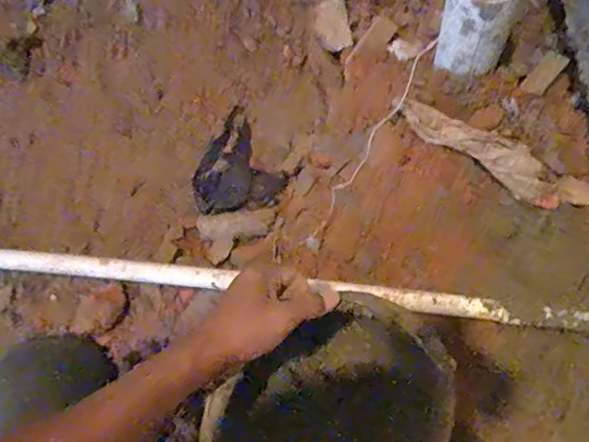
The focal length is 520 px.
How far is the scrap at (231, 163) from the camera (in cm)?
79.7
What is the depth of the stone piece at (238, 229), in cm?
74.1
